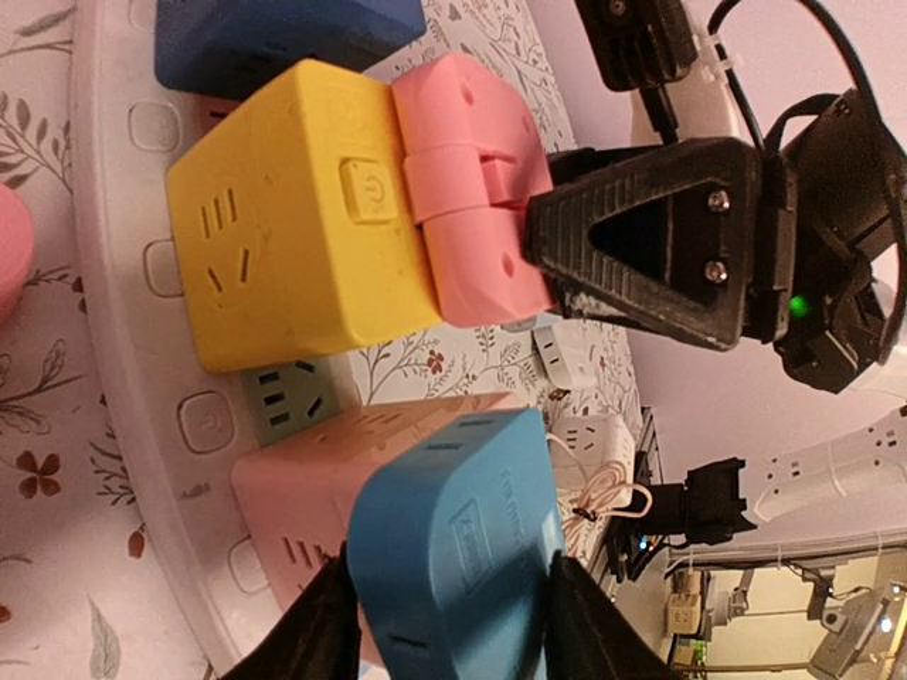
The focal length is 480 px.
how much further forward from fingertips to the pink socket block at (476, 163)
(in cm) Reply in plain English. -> For the fingertips to be even with the pink socket block at (476, 163), the arm must advance 4.0 centimetres.
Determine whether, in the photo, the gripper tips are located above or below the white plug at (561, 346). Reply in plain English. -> The gripper tips appear below the white plug at (561, 346) in the photo.
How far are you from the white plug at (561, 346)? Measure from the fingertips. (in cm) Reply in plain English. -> Right now, the white plug at (561, 346) is 27.2 centimetres from the gripper tips.
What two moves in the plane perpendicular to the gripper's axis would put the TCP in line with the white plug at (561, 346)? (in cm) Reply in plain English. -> To line the gripper up with the white plug at (561, 346) in its own frame, it should move 8.1 centimetres to the right and 7.1 centimetres down.
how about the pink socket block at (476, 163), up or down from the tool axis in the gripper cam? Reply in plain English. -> To aim directly at the pink socket block at (476, 163), the end effector must shift, in its own camera frame, up.
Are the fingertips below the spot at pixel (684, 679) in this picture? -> No.
